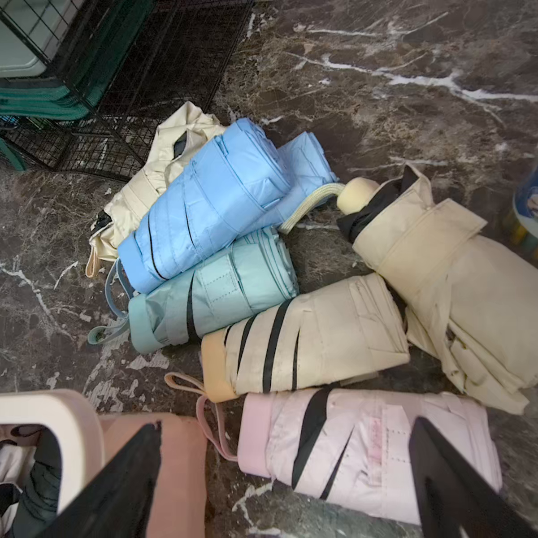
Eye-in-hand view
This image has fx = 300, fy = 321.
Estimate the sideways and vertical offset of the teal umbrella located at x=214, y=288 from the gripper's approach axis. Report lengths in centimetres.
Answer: left 5.1 cm and down 3.5 cm
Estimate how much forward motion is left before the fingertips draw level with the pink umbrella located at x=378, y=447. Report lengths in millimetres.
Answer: ~54 mm
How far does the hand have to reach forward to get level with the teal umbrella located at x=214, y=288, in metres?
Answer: ~0.154 m
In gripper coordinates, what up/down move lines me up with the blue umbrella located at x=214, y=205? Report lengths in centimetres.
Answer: up 2.6 cm
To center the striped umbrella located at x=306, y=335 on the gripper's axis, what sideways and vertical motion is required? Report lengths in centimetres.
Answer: right 2.1 cm and down 4.4 cm
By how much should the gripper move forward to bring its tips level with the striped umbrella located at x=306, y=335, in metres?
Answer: ~0.108 m
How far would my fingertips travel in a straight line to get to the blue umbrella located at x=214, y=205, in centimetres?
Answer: ~17.7 cm
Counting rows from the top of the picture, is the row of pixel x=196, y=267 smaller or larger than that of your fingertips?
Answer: smaller
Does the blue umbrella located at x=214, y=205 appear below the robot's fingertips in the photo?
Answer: no
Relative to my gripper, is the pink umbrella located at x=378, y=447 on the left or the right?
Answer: right
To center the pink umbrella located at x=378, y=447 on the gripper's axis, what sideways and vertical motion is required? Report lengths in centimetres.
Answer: right 5.9 cm and down 7.8 cm
